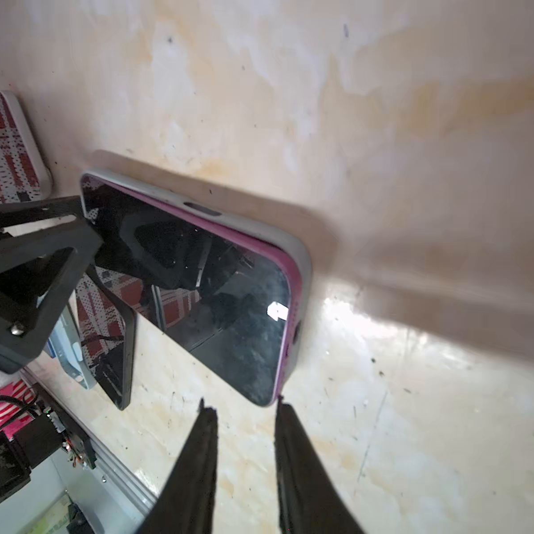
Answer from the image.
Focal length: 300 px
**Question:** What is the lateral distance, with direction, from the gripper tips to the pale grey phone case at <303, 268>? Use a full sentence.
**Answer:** The off-center distance of the pale grey phone case at <303, 268> from the gripper centerline is 2.3 cm to the right.

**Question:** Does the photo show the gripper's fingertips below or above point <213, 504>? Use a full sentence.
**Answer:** The gripper's fingertips appear above point <213, 504> in the photo.

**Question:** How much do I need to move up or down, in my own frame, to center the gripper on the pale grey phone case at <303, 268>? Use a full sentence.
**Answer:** Aligning the fingers with the pale grey phone case at <303, 268>, as seen in the wrist camera, takes a vertical move of 3.6 cm up.

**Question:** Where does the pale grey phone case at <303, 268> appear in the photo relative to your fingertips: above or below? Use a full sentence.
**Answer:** In the photo, the pale grey phone case at <303, 268> is above the fingertips.

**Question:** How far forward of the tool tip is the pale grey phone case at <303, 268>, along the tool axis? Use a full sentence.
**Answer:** Projected onto the approach axis, the distance from the fingertips to the pale grey phone case at <303, 268> comes to 3.5 cm.

